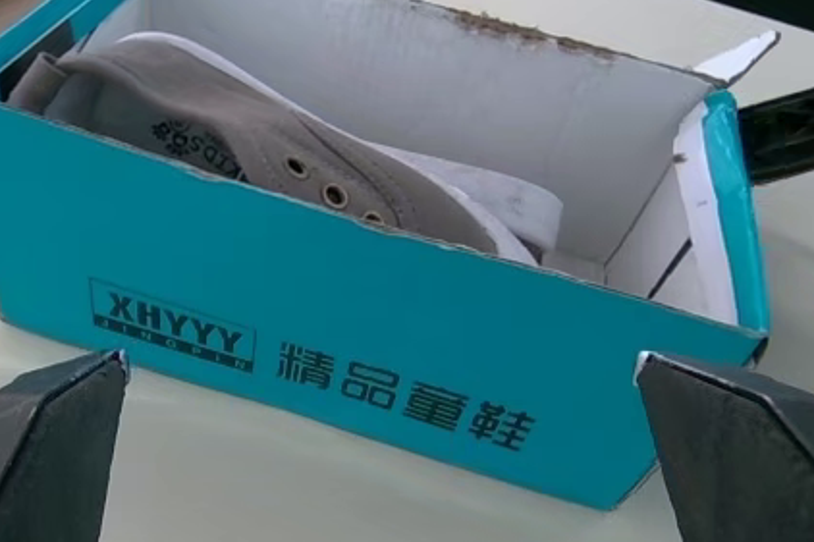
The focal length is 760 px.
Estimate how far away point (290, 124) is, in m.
0.24
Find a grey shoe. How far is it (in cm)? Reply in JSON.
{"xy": [149, 93], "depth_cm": 23.8}
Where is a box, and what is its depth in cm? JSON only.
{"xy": [490, 367], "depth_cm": 22.0}
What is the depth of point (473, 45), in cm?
29.3
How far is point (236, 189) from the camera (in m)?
0.20
